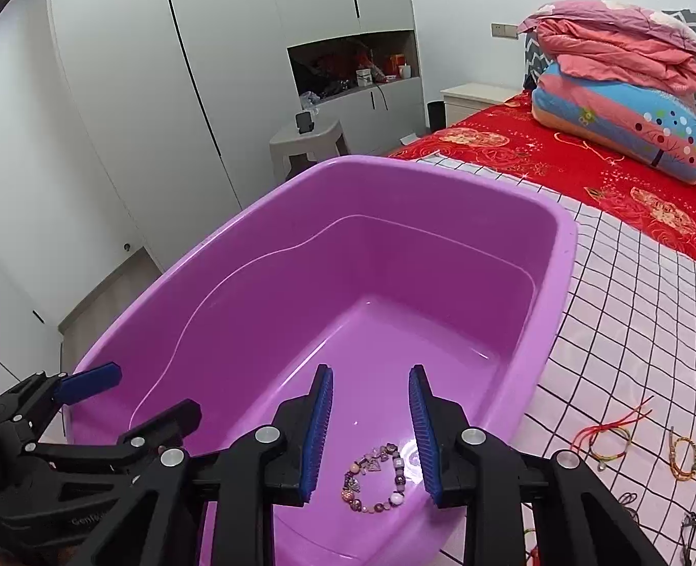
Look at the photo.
How far off is the checked cloth seen at (624, 324) from whoever took this picture? Answer: ~293 mm
Need depth of the surface at (208, 215) from the camera. Answer: ~1437 mm
How far is the surface at (251, 100) beyond the surface at (401, 543) as seen from the camera? Answer: ~1205 mm
The surface at (557, 401) and the surface at (350, 530): which is further from the camera? Answer: The surface at (557, 401)
Estimate the distance from the camera to the surface at (222, 247). Answer: ~254 mm
How far from the camera would you say the surface at (266, 53) is? Answer: ~1186 mm
Give me the direct distance from the checked cloth seen at (624, 324) to the surface at (222, 247). Answer: ~481 mm
